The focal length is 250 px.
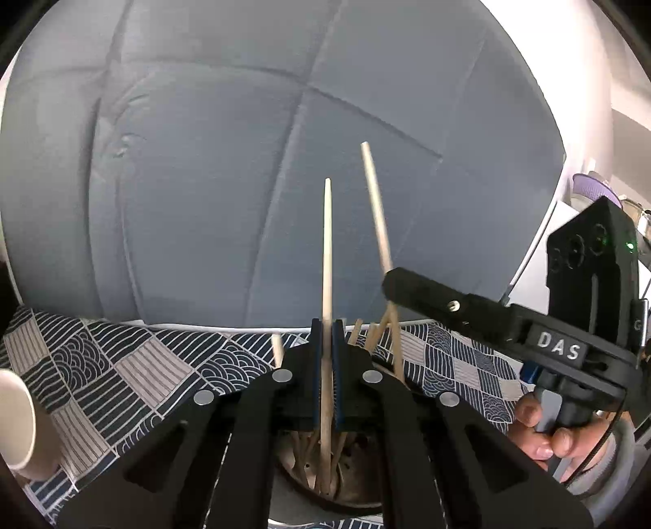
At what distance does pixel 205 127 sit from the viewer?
0.179 metres

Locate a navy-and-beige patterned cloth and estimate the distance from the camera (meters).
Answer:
[122, 374], 0.195 meters

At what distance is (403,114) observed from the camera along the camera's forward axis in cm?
23.7

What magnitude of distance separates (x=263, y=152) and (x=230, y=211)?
0.067m

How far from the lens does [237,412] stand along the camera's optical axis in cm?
6.1

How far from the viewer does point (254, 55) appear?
6.10 inches

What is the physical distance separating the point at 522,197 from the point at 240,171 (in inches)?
23.27

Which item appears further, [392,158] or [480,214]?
[480,214]

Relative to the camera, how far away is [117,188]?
0.561ft

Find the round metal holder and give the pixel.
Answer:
(350, 488)

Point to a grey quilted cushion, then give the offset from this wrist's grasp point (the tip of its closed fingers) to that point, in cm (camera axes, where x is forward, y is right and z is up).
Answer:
(244, 163), offset (8.2, -7.5, 13.1)

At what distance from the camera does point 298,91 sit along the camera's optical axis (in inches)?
7.46

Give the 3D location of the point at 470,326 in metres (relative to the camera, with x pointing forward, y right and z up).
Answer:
(0.097, 0.066, -0.028)

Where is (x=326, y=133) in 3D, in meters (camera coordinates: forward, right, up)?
(0.223, 0.002, 0.131)

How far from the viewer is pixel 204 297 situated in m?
0.282

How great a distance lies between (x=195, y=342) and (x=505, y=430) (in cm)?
54.8

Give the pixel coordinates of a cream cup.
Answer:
[16,423]

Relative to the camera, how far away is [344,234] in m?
0.303

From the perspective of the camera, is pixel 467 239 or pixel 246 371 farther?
pixel 467 239

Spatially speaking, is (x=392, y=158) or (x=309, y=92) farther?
(x=392, y=158)

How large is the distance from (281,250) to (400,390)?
233 millimetres
